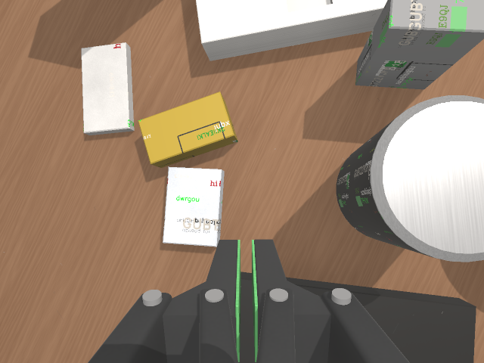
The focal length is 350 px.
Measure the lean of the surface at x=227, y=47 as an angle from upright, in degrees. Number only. 0
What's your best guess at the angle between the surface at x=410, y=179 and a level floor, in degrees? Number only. 0
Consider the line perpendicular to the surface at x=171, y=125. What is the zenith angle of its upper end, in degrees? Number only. 0
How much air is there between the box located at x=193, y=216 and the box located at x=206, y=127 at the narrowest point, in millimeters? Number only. 4
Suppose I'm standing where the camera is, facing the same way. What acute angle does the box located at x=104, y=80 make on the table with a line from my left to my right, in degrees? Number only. 86
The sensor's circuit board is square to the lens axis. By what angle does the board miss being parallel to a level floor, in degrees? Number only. 8
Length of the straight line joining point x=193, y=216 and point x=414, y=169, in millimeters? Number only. 158
